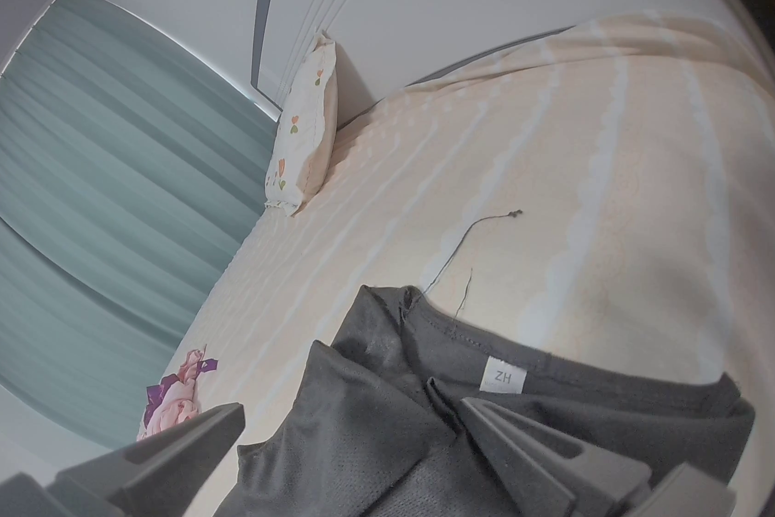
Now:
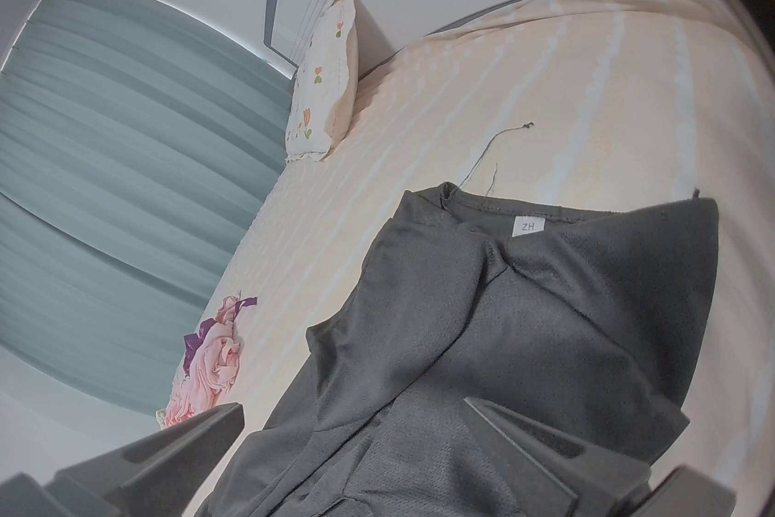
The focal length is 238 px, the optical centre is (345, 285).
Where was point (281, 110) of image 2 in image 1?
[264, 152]
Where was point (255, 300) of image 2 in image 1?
[215, 364]
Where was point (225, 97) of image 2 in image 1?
[211, 135]
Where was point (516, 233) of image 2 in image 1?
[486, 383]
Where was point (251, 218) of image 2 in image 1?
[227, 261]
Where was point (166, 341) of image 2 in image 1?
[136, 377]
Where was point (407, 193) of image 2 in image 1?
[363, 289]
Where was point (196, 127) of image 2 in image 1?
[180, 162]
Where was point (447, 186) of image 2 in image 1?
[409, 291]
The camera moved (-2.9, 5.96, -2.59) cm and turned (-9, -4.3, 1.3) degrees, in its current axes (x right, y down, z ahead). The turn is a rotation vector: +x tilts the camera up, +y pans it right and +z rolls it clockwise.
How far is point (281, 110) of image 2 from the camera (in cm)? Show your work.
Match in image 1: (264, 152)
Lens distortion: too large to triangulate
Depth: about 123.3 cm
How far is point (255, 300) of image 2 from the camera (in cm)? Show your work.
Match in image 1: (215, 364)
Lens distortion: too large to triangulate
Depth: about 47.3 cm
